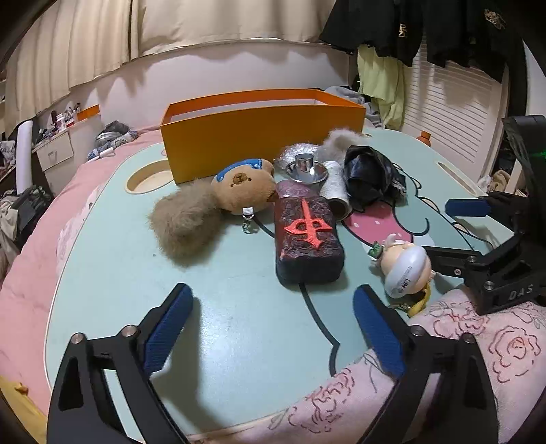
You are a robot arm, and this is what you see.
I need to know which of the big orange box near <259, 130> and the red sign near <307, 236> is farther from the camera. big orange box
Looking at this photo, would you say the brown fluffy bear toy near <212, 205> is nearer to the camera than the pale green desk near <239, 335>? No.
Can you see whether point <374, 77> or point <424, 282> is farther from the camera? point <374, 77>
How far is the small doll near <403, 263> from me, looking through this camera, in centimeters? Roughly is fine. 10
